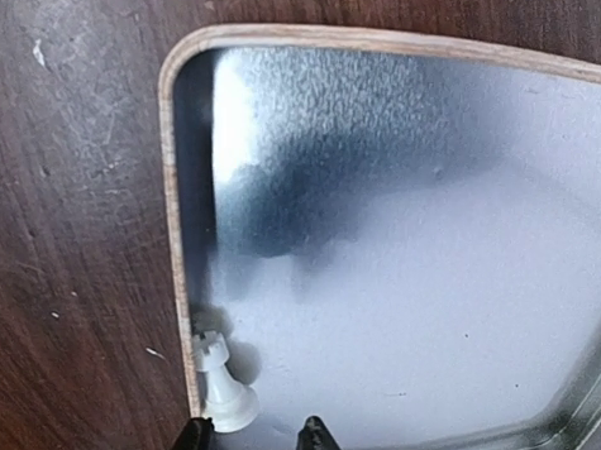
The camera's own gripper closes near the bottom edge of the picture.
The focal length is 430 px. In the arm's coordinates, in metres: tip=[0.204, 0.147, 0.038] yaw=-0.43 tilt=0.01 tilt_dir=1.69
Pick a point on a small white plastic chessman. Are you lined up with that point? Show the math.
Small white plastic chessman: at (232, 403)
Spot straight below the gripper: (254, 352)
Gap right in the image ~ -0.008 m
Gap up in the image ~ -0.012 m
Image right, in the arm's axes = (cos(yaw), sin(yaw)) = (cos(-0.43), sin(-0.43)) = (0.909, -0.417)
Image up, in the arm's axes = (-sin(yaw), cos(yaw)) = (0.417, 0.909)
Move = gap right * image right + gap up * image up = -0.008 * (0.909, -0.417) + (-0.012) * (0.417, 0.909) = (-0.012, -0.008) m
New position = tip + move = (0.204, 0.147) + (-0.012, -0.008) = (0.192, 0.139) m
Length of the move = sqrt((-0.012)**2 + (-0.008)**2) = 0.014 m
Lined up (within 0.02 m)? 0.014 < 0.02, so yes
